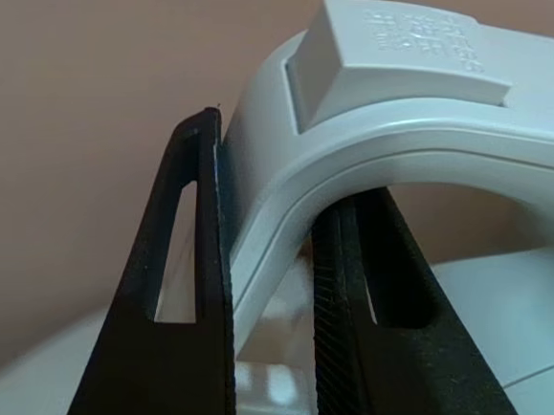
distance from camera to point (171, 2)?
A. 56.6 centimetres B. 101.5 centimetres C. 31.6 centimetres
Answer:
C. 31.6 centimetres
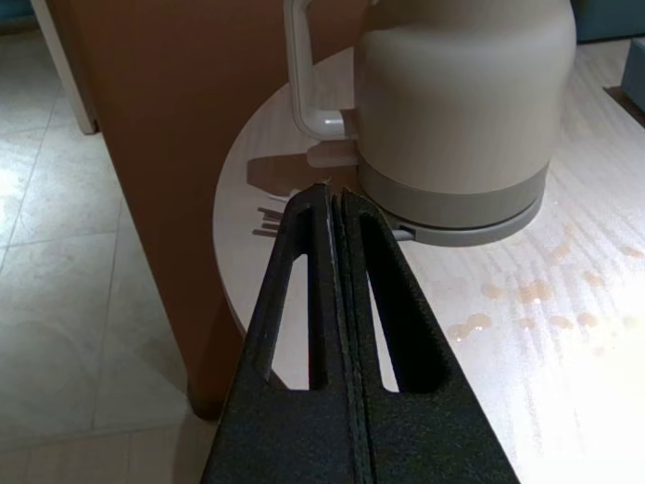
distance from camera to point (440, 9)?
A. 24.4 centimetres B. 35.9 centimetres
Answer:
B. 35.9 centimetres
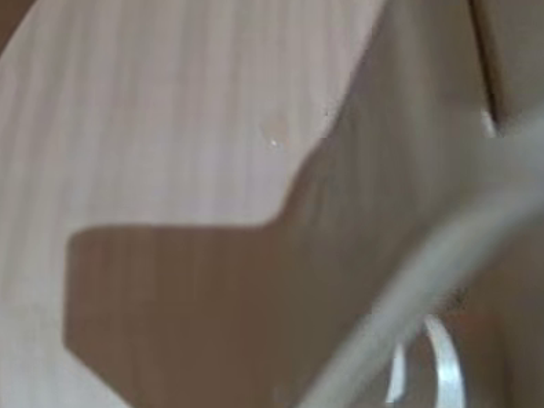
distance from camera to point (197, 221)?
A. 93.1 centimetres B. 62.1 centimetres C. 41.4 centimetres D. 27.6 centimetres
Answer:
D. 27.6 centimetres
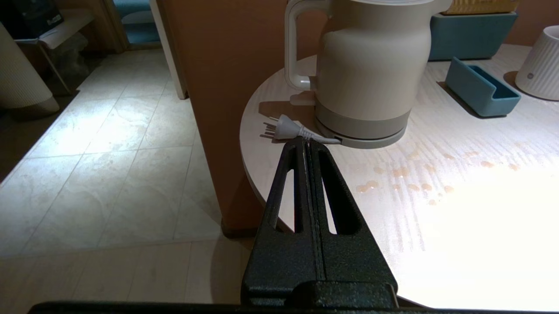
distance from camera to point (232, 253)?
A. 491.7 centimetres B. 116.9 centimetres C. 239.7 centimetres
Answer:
B. 116.9 centimetres
